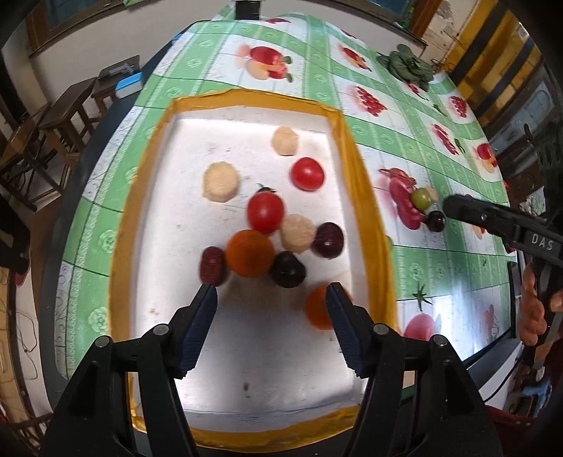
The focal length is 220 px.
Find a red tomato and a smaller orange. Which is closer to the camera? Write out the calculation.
Red tomato: at (308, 175), depth ≈ 18.5 cm
Smaller orange: at (249, 252), depth ≈ 14.4 cm
Comparison: 14.4 < 18.5
Answer: smaller orange
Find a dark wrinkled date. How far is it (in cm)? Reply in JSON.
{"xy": [212, 265], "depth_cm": 14.8}
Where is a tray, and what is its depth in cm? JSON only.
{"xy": [270, 380], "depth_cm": 13.8}
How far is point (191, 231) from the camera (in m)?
0.169
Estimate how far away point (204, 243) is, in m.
0.168
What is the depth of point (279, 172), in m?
0.206
